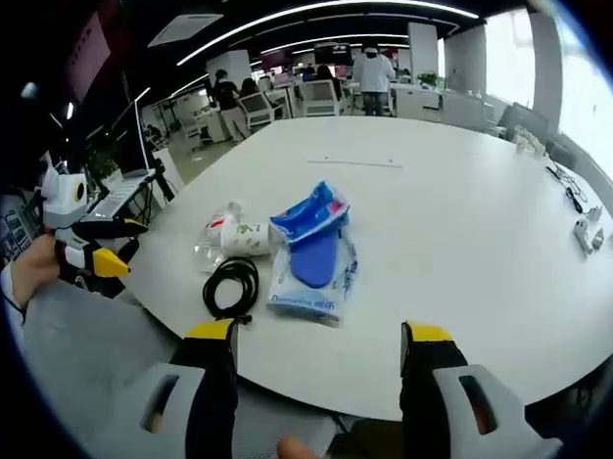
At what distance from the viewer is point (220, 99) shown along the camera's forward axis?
9.058 feet

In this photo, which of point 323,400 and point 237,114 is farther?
point 237,114

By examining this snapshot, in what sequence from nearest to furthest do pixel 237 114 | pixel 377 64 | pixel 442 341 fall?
pixel 442 341 → pixel 377 64 → pixel 237 114

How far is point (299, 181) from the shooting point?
54.1cm

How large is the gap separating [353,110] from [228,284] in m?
3.150

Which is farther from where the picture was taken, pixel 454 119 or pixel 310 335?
pixel 454 119

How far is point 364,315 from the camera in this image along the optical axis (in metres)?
0.257

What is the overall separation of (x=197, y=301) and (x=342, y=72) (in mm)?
3521

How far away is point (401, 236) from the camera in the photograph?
0.344m

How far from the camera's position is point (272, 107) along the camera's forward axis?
257.5 centimetres

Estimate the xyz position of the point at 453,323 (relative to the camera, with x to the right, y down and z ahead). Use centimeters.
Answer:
(20.2, 13.0, 21.1)

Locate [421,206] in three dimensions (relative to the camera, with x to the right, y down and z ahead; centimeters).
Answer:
(24.4, -5.1, 39.2)

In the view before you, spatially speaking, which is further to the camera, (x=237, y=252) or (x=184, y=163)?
(x=184, y=163)

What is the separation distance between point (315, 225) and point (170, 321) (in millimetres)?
325

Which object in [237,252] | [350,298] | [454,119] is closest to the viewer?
[350,298]

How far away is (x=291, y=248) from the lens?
35.4 centimetres

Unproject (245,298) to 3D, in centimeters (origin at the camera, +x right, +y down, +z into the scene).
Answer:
(-9.4, 10.3, 29.4)

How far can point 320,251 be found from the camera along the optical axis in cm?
34.1

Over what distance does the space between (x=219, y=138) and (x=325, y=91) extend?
2.529 meters

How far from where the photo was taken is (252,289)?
310mm

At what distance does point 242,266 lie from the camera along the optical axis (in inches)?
13.67

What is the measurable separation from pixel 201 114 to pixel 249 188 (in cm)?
433.8

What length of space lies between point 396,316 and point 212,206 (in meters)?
0.522
